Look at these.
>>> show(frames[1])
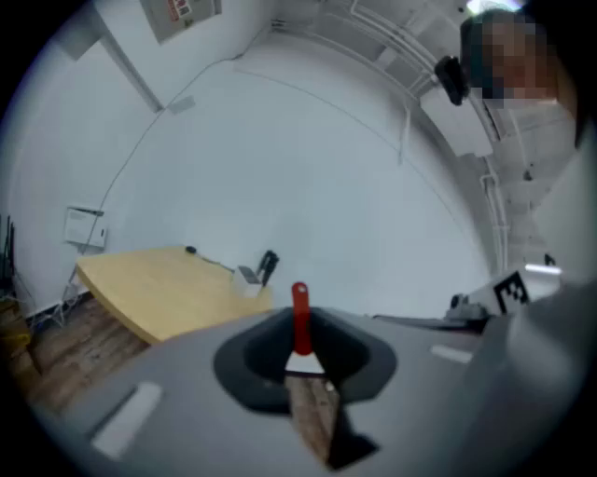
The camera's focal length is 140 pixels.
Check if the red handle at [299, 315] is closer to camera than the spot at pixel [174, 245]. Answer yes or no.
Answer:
yes
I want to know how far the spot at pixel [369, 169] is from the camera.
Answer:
approx. 0.969 metres
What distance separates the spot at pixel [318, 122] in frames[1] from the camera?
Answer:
approx. 0.869 metres
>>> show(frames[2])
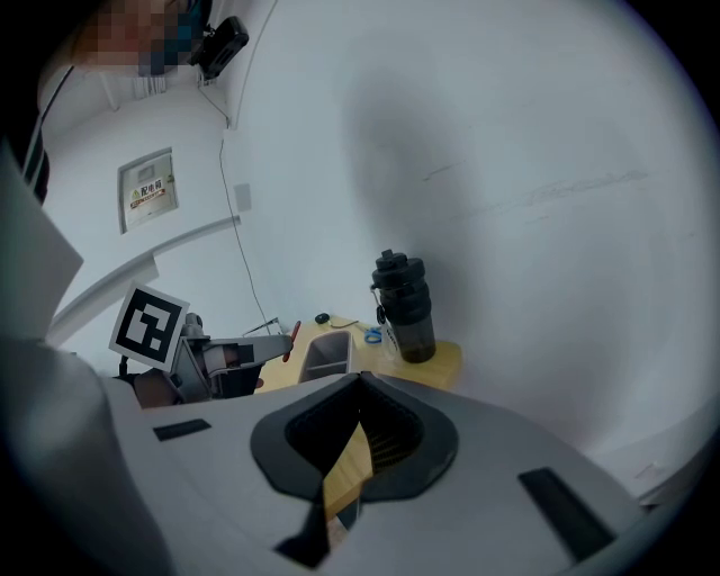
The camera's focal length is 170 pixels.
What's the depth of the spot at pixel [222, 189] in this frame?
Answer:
approx. 0.903 metres
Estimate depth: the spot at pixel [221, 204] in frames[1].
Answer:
approx. 0.744 metres
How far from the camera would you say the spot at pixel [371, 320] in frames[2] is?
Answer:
approx. 0.492 metres
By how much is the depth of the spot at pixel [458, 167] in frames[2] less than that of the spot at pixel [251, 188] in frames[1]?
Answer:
0.593 metres
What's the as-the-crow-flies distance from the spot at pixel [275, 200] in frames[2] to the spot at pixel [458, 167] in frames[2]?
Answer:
approx. 0.744 metres
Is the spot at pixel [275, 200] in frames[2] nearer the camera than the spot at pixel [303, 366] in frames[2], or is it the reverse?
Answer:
the spot at pixel [303, 366] in frames[2]
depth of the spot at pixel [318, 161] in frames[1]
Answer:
approx. 0.873 metres
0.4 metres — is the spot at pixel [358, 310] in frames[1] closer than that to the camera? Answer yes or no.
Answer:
no
